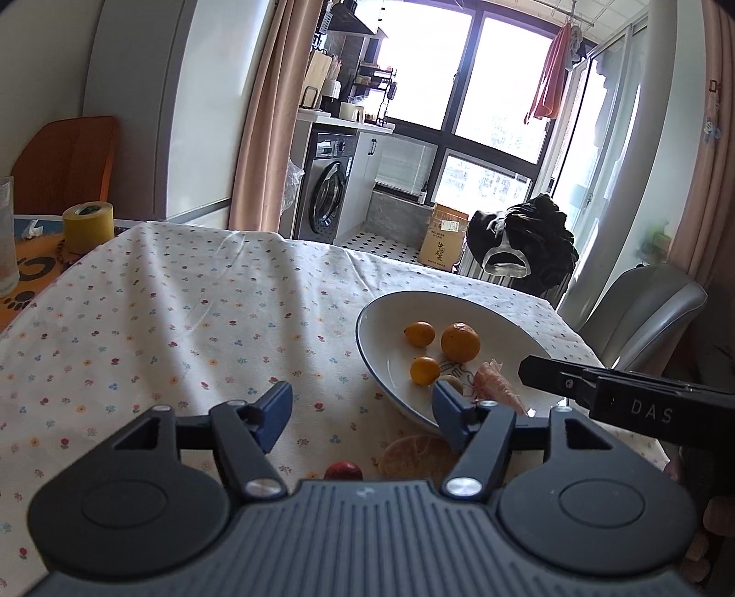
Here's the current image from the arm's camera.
How far is the point at x=546, y=341 from where the picture was taken?
=> 16.6 inches
How far is the point at x=506, y=216 from where the picture was taken?
=> 47.1 inches
How far is the point at x=297, y=246 from where the picture was taken?
=> 18.3 inches
How far is the point at x=612, y=444 from where the picture was taken?
=> 2.5 inches
How far is the point at x=587, y=231 from where the picture was taken?
=> 51.6 inches
How far is the point at x=549, y=247 from where the picture was taken?
=> 43.3 inches
Is the point at x=159, y=329 more distant from the camera than 8 inches?
=> yes
